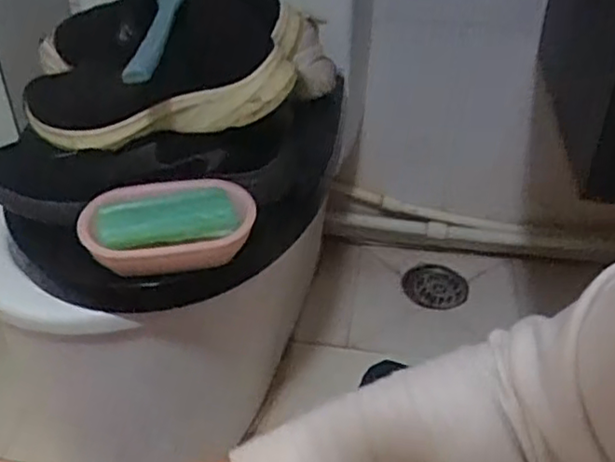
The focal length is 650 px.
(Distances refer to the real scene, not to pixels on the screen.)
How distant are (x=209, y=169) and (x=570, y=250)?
880 millimetres

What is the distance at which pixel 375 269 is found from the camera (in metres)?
1.298

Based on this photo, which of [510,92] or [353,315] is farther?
[510,92]

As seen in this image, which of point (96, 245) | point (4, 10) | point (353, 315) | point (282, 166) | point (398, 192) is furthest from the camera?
point (398, 192)

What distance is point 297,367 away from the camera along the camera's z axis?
1118mm

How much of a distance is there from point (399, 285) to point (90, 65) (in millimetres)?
804

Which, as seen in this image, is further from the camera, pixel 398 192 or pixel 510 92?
pixel 398 192

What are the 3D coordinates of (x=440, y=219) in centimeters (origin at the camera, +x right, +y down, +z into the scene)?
(25.5, -2.2, 125.2)

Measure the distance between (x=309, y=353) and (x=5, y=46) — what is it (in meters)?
0.685

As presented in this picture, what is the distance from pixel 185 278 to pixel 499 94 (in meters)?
0.992

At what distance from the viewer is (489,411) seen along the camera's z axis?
0.969ft

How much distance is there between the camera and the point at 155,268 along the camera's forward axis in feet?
1.799

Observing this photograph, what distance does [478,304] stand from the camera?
1.280 metres

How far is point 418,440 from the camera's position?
0.956ft

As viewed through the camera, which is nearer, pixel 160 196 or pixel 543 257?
pixel 160 196

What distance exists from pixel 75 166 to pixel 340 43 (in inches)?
22.63

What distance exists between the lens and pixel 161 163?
0.589 m

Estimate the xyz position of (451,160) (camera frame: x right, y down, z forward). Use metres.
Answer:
(0.338, -0.165, 1.531)

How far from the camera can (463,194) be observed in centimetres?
167.8

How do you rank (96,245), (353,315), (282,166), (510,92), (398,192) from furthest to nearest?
(398,192), (510,92), (353,315), (282,166), (96,245)

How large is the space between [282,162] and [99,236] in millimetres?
214

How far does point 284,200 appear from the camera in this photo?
26.67 inches

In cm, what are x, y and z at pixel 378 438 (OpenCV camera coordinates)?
(3.2, 9.3, 29.2)
